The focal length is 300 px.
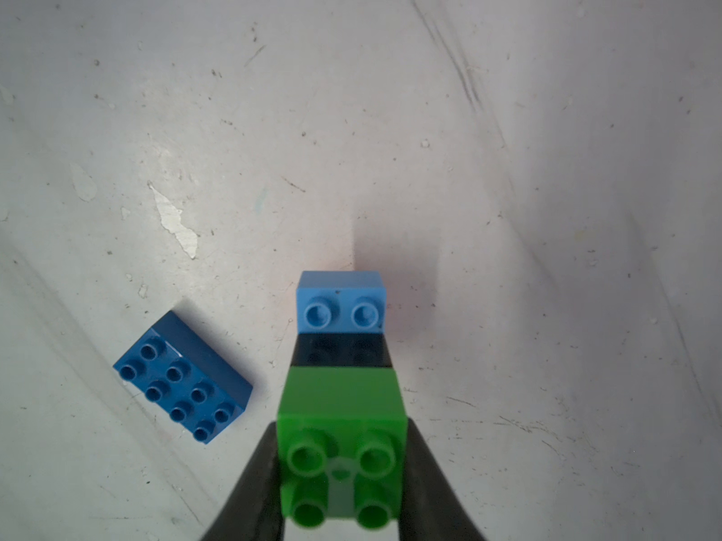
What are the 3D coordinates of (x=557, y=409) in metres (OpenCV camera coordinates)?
(0.122, 0.081, 0.203)

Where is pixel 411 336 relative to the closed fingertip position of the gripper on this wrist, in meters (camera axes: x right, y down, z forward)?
(0.036, -0.014, 0.083)

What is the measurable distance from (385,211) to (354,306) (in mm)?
67

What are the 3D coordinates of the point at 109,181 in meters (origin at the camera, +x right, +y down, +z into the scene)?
(-0.124, -0.041, 0.139)

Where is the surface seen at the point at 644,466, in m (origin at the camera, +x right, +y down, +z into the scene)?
(0.188, 0.122, 0.222)

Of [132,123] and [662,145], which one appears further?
[662,145]

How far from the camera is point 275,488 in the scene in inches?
2.62

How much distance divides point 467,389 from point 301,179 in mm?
151

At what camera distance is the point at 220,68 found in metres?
0.132

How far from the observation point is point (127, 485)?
0.625 feet

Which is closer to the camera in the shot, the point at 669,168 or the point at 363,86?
the point at 363,86

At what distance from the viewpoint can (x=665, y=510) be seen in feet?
0.772

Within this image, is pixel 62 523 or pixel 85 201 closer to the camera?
pixel 85 201

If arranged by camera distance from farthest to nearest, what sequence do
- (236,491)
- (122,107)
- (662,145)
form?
(662,145) > (122,107) > (236,491)

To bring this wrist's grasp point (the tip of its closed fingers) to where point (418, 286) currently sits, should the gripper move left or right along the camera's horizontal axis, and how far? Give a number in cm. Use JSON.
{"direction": "right", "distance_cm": 3.8}

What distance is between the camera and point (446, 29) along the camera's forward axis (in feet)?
0.451

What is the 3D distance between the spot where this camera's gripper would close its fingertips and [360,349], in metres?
0.026

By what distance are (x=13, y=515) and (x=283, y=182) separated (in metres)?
0.280

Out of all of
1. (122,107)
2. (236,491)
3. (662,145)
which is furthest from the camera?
(662,145)

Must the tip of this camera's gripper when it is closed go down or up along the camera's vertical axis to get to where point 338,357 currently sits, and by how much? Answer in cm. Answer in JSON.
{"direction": "up", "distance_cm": 2.4}

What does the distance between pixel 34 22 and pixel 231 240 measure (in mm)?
119

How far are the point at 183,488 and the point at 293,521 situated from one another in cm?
19.1

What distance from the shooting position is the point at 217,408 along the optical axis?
0.155m

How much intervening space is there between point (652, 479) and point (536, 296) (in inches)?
6.39

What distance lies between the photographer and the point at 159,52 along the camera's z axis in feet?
0.418

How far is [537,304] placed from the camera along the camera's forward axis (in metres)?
0.180

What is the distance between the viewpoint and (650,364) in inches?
7.82
